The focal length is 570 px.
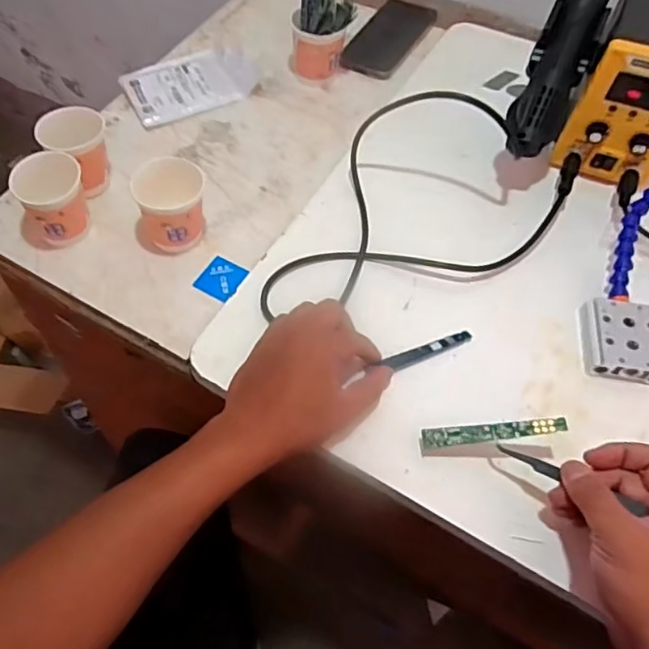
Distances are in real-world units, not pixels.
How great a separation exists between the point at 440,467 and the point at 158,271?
0.32 meters

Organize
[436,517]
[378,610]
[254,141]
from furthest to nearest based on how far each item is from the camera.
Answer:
1. [378,610]
2. [254,141]
3. [436,517]

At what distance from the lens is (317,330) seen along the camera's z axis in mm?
455

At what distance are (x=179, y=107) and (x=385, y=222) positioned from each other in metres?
0.30

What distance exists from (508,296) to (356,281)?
139 millimetres

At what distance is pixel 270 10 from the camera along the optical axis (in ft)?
2.65

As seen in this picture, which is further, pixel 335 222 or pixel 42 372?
pixel 42 372

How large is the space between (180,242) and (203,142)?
0.16 meters

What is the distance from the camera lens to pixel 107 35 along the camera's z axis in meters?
1.24

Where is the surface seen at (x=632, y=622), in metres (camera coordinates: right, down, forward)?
(0.176, 0.174, 0.360)

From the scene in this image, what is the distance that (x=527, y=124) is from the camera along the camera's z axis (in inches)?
22.80

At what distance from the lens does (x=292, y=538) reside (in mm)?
1020

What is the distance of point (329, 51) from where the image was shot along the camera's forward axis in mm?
696

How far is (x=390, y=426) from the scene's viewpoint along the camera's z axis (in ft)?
1.56

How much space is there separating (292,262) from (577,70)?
0.33 meters

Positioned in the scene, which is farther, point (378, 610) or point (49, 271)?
point (378, 610)

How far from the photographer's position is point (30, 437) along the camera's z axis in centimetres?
111.5

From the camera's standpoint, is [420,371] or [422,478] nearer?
[422,478]

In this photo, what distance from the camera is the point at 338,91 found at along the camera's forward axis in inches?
28.35

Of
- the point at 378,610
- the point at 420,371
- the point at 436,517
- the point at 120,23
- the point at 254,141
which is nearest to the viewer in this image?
the point at 436,517

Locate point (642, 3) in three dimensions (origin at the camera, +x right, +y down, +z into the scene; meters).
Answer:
(0.317, -0.326, 0.643)

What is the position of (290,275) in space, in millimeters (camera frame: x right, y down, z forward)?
(-35, -46, 543)

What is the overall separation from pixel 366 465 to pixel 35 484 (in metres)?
0.94
